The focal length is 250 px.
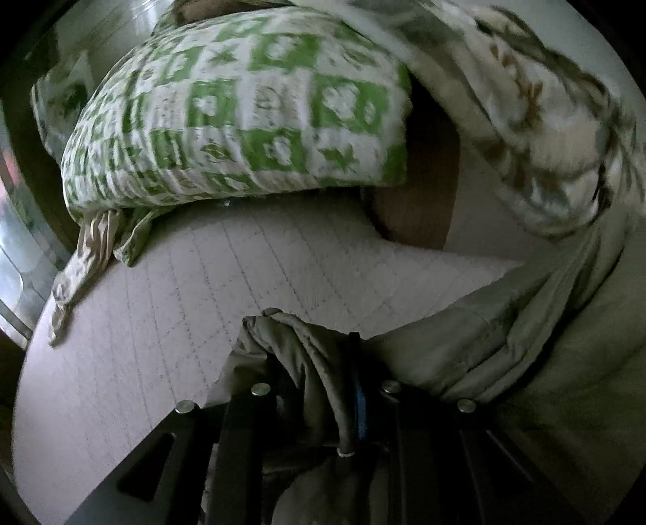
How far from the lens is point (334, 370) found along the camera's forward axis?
0.306ft

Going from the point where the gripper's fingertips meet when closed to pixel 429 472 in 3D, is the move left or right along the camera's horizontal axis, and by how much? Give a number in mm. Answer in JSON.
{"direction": "right", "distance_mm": 27}

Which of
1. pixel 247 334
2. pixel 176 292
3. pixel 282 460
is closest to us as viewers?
pixel 282 460

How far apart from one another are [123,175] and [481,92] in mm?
340

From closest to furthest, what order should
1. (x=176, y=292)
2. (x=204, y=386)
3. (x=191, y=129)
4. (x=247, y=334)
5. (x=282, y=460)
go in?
(x=282, y=460)
(x=247, y=334)
(x=191, y=129)
(x=204, y=386)
(x=176, y=292)

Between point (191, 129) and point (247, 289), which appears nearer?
point (191, 129)

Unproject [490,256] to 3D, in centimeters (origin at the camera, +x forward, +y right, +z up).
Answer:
(25.9, 21.3, 2.5)

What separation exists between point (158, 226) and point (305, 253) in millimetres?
214

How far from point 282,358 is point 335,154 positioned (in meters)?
0.126

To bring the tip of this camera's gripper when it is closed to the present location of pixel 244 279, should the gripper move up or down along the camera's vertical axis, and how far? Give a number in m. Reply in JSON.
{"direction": "up", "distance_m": 0.032}

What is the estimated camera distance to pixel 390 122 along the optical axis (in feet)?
0.407

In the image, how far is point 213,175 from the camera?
0.590 feet

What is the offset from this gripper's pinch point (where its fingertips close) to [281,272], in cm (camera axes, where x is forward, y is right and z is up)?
(10.0, -3.8, 3.8)

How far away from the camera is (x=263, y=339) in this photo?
0.109 metres

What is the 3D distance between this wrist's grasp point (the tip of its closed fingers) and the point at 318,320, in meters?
0.073

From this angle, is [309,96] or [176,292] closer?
[309,96]

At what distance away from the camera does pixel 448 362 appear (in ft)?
0.331

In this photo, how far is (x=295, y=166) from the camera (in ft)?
0.538

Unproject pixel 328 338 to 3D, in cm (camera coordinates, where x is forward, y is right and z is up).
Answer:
(11.0, 0.3, -2.8)

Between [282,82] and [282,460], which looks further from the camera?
[282,82]

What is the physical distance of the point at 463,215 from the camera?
0.242 metres

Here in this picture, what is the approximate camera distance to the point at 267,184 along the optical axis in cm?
19.1

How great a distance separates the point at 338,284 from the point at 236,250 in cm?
11.1

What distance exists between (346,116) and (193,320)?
20.4 cm

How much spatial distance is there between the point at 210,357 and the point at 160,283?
0.360 ft

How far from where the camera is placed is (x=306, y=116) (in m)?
0.130

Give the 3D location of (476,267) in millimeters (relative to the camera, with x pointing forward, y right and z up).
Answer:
(247, 180, 10)
